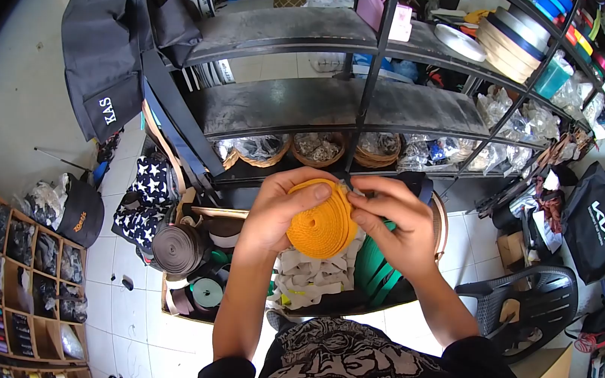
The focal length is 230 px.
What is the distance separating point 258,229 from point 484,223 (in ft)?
6.736

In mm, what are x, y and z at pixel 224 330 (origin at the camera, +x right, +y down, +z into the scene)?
(-116, 203, 277)

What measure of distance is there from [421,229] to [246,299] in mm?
231

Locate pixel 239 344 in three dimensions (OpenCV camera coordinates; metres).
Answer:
(-0.096, 0.226, 0.275)

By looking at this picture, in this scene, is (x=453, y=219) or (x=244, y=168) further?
(x=453, y=219)

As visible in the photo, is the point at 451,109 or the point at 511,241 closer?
the point at 451,109

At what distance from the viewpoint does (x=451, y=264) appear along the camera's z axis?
4.434 feet

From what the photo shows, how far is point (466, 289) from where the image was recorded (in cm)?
106.5

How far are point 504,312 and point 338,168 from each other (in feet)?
4.646

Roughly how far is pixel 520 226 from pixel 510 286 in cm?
57.9

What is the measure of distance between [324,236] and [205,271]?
515 millimetres

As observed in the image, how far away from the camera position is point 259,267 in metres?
0.267

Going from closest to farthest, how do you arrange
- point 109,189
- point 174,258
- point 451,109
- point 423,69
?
point 174,258
point 451,109
point 109,189
point 423,69

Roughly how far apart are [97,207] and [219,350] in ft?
7.550

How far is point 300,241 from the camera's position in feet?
0.833

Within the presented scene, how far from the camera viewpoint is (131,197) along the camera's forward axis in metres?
0.981

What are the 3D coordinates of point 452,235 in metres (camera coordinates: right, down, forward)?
(1.138, 0.337, 1.461)

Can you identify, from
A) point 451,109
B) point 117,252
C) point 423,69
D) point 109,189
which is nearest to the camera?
point 451,109

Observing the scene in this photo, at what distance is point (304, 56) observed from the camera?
8.286ft

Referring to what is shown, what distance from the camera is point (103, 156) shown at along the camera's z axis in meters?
1.765

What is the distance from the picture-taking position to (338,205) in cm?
22.0

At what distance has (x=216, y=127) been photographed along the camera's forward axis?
636 mm
